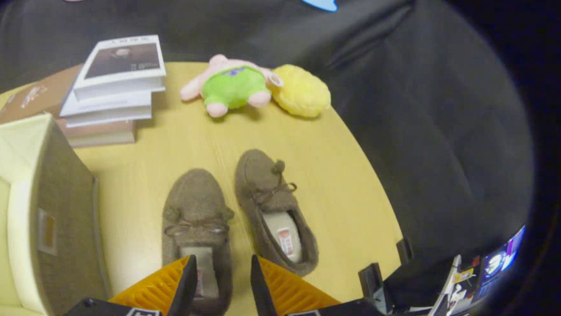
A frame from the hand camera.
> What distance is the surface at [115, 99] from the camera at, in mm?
Roughly 263 millimeters.
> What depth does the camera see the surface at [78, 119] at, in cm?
Looks like 22.4 centimeters.
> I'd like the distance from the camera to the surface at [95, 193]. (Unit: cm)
21.8 centimeters or so.
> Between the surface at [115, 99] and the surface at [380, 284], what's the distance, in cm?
About 66.4 centimeters apart.
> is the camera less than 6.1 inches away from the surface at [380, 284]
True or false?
False
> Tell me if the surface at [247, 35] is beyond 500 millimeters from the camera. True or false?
True
